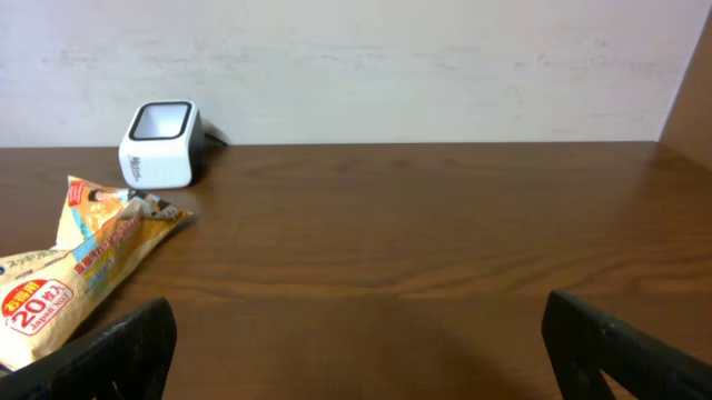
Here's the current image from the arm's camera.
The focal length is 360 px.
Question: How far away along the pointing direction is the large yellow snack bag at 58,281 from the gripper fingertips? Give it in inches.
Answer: 5.6 inches

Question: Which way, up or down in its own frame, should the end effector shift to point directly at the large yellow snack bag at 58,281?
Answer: down

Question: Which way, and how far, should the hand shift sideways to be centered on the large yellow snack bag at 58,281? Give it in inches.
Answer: left: 8.6 inches

